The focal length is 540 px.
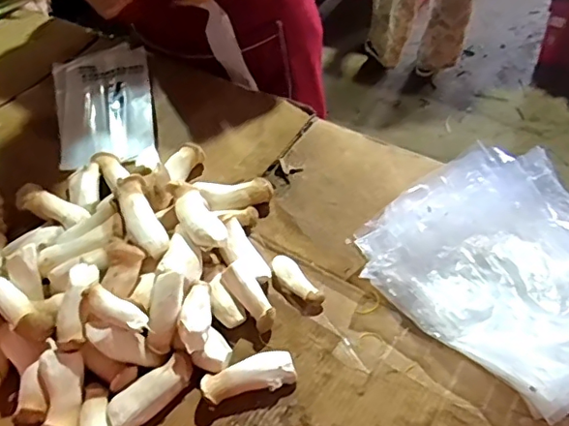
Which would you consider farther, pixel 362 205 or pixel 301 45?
pixel 301 45

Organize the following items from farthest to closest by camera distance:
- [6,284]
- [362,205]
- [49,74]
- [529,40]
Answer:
[529,40], [49,74], [362,205], [6,284]

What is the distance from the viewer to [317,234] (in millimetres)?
716

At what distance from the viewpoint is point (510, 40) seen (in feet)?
8.023

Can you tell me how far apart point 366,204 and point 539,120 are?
151.2cm

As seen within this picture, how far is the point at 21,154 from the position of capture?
86.0 cm

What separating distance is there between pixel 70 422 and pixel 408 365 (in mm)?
364

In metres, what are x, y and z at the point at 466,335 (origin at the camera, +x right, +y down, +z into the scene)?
(0.195, 0.131, 0.579)

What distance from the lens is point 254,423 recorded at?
1.897ft

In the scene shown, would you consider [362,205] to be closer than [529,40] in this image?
Yes

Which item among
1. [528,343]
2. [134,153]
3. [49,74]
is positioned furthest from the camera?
[49,74]

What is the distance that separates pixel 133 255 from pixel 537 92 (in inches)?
74.69

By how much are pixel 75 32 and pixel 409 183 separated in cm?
73.2

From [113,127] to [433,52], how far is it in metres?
1.574

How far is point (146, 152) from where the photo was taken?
841 millimetres

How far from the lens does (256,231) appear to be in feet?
2.392

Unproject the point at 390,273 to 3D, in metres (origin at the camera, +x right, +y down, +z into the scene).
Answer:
(0.121, 0.069, 0.619)

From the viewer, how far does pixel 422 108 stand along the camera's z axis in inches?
80.39

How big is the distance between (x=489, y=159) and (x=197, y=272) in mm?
391

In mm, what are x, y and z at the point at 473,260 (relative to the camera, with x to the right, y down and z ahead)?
(224, 57, 644)

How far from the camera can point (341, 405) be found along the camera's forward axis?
22.80 inches

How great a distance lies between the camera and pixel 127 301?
58.1 centimetres

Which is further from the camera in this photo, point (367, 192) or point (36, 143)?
point (36, 143)
